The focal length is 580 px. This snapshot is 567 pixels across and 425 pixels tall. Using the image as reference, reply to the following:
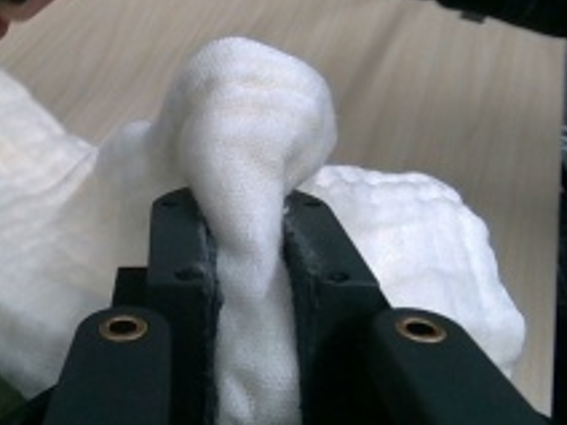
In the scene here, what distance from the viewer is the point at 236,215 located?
9.7cm

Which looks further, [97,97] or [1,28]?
[97,97]

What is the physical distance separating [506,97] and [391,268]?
438 mm

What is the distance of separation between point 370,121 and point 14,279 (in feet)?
1.179

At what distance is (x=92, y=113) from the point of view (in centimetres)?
40.0

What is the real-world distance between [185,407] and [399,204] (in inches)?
2.47

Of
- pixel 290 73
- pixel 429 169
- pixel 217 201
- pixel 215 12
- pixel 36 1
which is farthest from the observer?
pixel 215 12

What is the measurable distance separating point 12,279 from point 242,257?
0.211 ft

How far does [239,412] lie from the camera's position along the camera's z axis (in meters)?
0.084

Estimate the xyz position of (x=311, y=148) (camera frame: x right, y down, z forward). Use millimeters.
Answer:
(5, -13, 123)

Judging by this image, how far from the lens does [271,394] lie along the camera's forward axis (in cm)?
8.5

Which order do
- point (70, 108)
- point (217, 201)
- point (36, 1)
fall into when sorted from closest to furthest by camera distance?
point (217, 201) < point (36, 1) < point (70, 108)

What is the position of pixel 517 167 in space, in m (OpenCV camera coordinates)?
(0.165, -0.033, 0.451)

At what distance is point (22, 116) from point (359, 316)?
0.448 feet

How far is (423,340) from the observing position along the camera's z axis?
0.073 m

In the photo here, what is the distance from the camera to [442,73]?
1.659 ft

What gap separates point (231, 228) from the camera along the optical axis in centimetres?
9.6

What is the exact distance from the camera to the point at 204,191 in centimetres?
10.3

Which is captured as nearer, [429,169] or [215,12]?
[429,169]

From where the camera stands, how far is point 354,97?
46.5cm

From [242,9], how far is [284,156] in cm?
43.7

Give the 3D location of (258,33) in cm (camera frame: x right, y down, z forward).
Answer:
(-2.3, -15.4, 49.6)

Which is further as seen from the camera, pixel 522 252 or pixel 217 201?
pixel 522 252
